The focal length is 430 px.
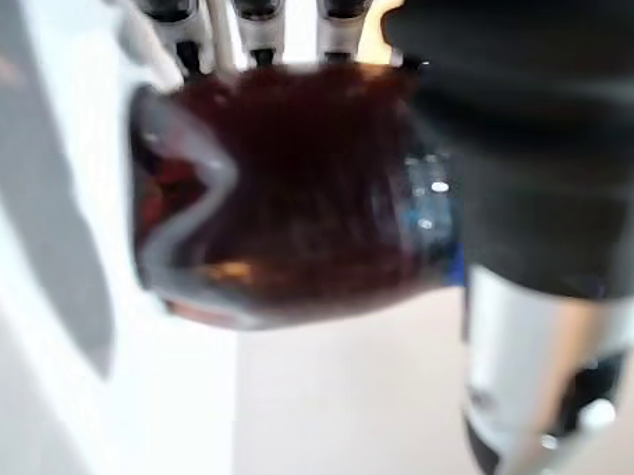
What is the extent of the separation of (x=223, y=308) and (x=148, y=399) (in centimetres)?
6.2

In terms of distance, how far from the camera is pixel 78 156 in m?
0.11

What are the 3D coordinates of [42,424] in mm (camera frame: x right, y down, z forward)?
(-57, 39, 90)

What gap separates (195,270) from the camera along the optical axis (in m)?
0.12

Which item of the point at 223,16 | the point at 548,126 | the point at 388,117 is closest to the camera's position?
the point at 548,126

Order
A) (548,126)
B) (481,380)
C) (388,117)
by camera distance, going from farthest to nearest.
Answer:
(388,117), (481,380), (548,126)

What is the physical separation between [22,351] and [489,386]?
0.09 meters

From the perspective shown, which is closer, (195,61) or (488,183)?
(488,183)

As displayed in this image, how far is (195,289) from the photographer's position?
0.411 feet

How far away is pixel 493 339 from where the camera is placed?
0.08 metres

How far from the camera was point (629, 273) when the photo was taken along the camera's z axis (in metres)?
0.07

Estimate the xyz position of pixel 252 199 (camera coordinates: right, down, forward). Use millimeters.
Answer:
(-18, -11, 122)

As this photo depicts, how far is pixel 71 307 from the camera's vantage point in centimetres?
10.4

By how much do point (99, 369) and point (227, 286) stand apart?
43 mm

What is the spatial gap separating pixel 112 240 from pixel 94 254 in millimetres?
11

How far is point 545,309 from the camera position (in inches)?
2.90

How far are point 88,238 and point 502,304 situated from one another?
9.9 centimetres

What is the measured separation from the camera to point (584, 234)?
2.50 inches

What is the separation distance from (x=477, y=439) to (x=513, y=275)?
0.167 feet

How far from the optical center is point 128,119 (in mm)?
134

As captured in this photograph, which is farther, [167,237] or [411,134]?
[167,237]

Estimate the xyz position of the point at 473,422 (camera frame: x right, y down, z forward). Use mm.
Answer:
(37, 43, 102)

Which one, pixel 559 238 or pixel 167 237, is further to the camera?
pixel 167 237
